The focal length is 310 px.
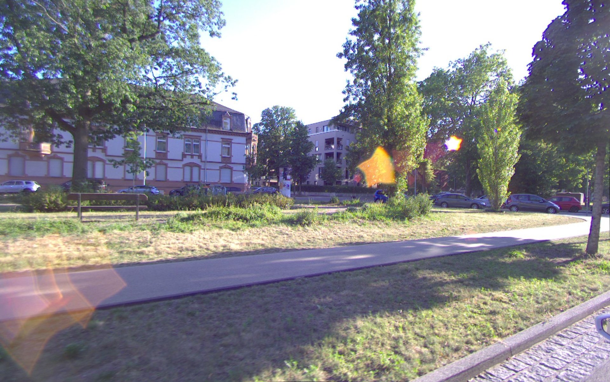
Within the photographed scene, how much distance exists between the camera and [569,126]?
6.38m

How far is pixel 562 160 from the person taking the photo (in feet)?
141

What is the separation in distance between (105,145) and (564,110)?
45837 mm

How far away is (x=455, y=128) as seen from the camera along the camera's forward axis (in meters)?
36.6

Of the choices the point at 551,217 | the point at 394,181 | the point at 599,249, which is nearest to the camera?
the point at 599,249

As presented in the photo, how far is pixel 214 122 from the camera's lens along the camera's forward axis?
4597 centimetres

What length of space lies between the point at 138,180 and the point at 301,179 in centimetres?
2724

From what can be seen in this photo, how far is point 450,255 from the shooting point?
22.9 feet

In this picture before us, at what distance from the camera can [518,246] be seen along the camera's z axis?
8120 mm

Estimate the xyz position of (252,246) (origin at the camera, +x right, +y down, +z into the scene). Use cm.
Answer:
(-125, 117, 716)

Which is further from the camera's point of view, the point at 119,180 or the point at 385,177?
the point at 119,180

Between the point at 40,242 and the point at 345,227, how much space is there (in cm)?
755

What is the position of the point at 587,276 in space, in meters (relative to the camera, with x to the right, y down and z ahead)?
(5.10, 1.44, 5.69)

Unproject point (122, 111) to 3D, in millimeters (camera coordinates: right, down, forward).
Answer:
(-14933, -6375, 25316)

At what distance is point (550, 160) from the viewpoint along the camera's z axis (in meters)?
38.4

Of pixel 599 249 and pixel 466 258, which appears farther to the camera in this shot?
pixel 599 249

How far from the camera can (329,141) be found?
224 ft

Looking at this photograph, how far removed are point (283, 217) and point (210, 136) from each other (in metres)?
39.0

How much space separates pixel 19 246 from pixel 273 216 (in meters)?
6.26

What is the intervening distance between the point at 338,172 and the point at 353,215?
1941 inches

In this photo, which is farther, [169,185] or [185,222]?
[169,185]

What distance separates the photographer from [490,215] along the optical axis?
16.2 metres

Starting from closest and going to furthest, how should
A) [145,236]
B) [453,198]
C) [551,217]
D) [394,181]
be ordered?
[145,236], [551,217], [394,181], [453,198]
